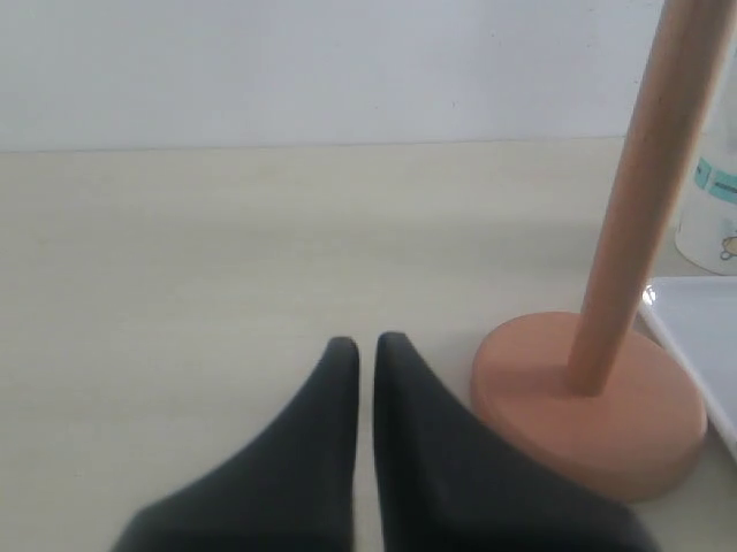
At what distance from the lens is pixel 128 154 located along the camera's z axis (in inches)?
25.65

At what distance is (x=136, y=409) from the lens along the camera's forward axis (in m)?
0.34

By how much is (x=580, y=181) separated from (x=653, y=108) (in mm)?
379

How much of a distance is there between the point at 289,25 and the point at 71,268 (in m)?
0.32

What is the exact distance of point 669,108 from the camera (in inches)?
8.78

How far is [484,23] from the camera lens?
59.7cm

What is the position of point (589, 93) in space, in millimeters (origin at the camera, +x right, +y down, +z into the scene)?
(252, -177, 645)

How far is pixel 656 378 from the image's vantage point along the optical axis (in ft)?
1.10

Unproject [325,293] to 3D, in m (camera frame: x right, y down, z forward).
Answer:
(-0.032, 0.034, 0.436)

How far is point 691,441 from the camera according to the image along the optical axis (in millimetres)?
300

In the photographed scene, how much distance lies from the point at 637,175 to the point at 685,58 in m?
0.05

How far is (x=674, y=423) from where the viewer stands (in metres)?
0.31

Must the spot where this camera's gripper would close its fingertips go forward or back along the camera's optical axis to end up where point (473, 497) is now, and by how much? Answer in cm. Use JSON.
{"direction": "back", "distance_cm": 6.0}

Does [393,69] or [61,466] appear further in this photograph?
[393,69]

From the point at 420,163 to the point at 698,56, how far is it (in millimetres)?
424

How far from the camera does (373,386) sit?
0.393 ft

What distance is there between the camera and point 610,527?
0.171 ft

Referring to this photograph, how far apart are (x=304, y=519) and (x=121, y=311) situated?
16.04 inches

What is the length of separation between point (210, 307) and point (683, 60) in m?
0.34

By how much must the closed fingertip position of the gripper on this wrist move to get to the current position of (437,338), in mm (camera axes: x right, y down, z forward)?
(48, 30, 275)

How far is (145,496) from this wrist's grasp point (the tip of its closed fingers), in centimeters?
23.2

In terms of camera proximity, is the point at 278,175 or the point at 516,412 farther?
the point at 278,175

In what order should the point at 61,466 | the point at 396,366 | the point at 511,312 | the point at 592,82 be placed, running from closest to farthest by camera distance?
1. the point at 396,366
2. the point at 61,466
3. the point at 511,312
4. the point at 592,82

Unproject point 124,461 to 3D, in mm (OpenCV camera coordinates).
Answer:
(-132, 116, 314)

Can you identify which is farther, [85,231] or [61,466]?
[85,231]

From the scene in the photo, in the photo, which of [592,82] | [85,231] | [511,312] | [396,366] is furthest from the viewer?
[592,82]

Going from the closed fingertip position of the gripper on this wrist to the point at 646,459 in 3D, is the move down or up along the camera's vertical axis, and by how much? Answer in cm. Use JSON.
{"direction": "down", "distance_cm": 7.5}
